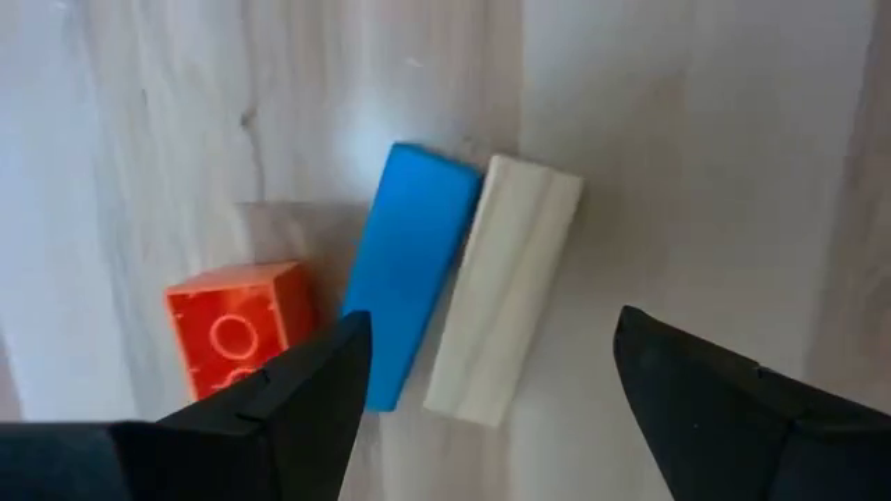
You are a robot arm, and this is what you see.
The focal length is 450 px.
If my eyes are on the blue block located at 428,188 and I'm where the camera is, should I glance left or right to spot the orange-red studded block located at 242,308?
left
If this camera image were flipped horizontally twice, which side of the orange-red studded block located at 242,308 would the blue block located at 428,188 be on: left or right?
right
